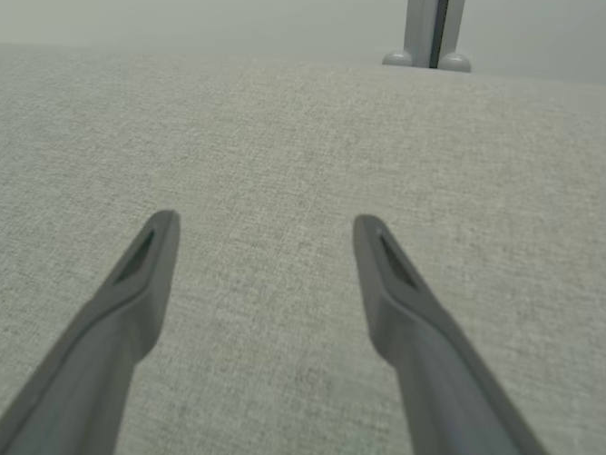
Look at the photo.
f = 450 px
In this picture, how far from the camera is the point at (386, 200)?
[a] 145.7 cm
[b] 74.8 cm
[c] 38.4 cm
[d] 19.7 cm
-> d
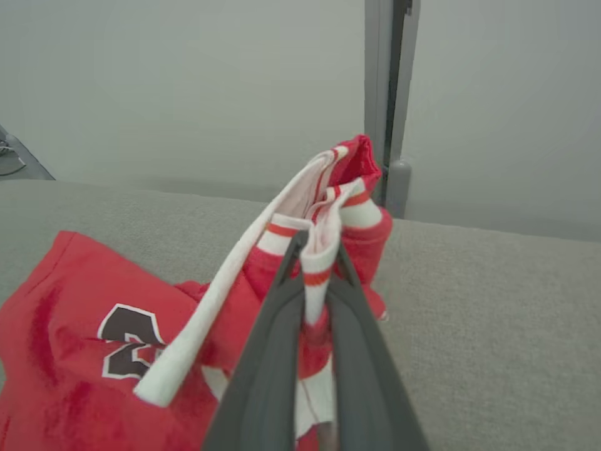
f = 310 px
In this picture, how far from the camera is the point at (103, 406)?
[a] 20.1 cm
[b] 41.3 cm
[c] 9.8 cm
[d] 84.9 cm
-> a
